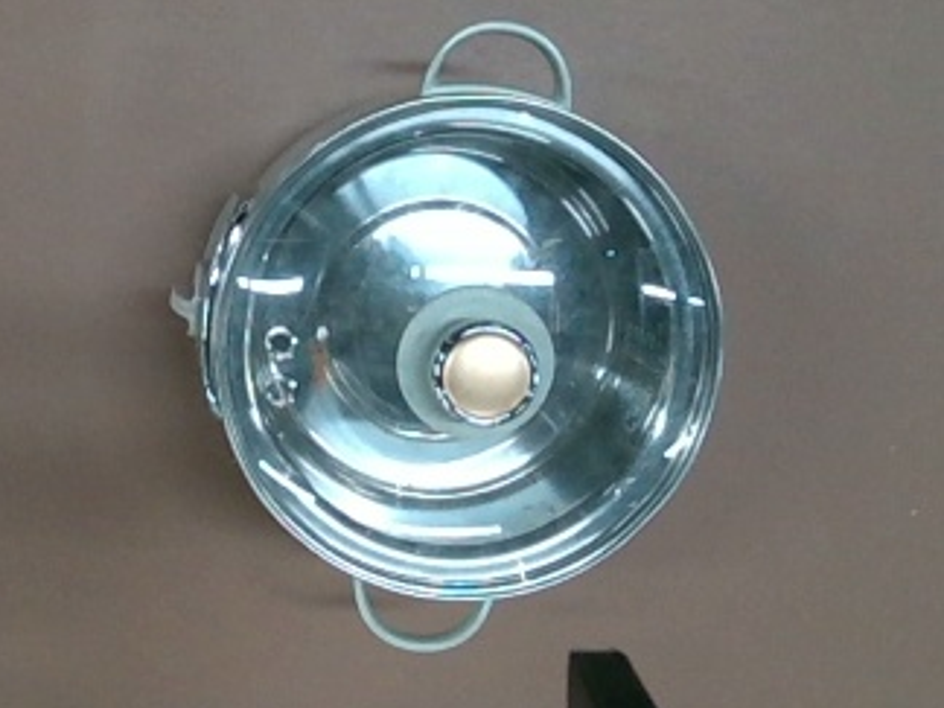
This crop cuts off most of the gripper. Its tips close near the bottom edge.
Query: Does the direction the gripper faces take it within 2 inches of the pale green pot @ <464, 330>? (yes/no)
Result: No
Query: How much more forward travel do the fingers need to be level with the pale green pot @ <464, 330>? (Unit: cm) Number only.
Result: 33.2
